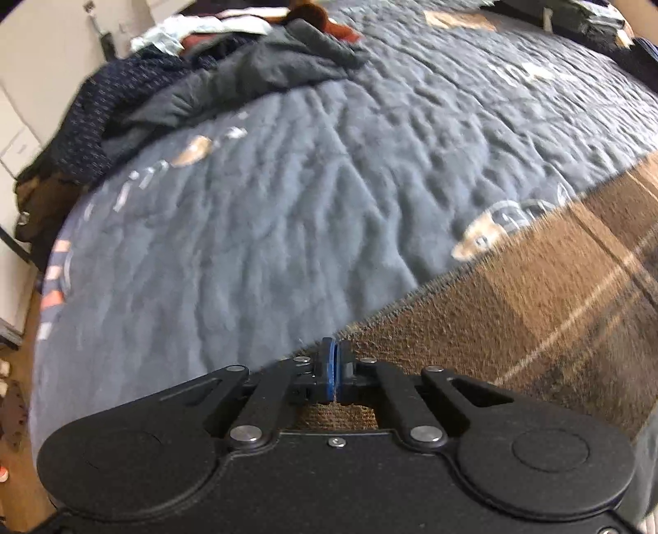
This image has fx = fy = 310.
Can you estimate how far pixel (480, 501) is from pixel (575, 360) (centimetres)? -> About 14.9 centimetres, straight-line.
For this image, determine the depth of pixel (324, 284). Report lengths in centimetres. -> 20.9 centimetres from the camera.
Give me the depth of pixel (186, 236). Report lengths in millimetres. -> Roughly 262 millimetres.
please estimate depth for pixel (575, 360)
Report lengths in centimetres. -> Depth: 13.7 centimetres.
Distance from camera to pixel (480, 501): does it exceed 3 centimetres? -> yes
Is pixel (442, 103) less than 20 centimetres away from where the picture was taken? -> no
